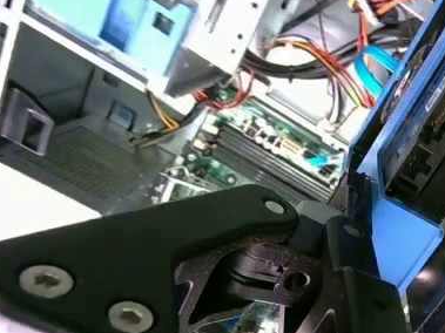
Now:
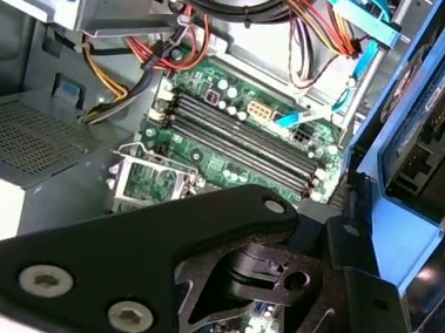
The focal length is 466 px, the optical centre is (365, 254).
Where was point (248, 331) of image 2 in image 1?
[261, 332]
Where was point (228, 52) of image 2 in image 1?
[267, 94]
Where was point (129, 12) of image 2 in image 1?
[197, 71]
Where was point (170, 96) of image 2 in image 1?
[215, 130]
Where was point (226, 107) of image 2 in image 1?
[261, 141]
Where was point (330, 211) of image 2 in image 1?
on the gripper
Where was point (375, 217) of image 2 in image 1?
moved
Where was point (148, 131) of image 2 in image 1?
[190, 156]
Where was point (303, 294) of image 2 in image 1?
on the gripper
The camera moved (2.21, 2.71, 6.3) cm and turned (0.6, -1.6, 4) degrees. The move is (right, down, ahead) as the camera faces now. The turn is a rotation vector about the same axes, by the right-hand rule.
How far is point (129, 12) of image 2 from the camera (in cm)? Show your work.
In image 1: (197, 71)
Lens distortion: small
With the camera's turn undone = (197, 71) rotated by (-0.6, 1.6, -4) degrees = (200, 90)
Shift in y = 90 - 12 = 78 px
Pixels from centre = 90 - 254 = -164 px
Depth = (focal length · move down - pixels from centre · move ahead) / shift = (466 · 2.71 - (-164) · 6.3) / 78 = (1262.86 - (-1033.2)) / 78 = 2296.06 / 78 = 29.4 cm
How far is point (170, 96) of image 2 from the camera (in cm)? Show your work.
In image 1: (215, 130)
Lens distortion: small
With the camera's turn undone = (215, 130) rotated by (-0.6, 1.6, -4) degrees = (222, 146)
Shift in x = 222 - 170 = 52 px
Pixels from centre = 222 - 365 = -143 px
Depth = (focal length · move right - pixels from centre · move ahead) / shift = (466 · 2.21 - (-143) · 6.3) / 52 = (1029.86 - (-900.9)) / 52 = 1930.76 / 52 = 37.1 cm
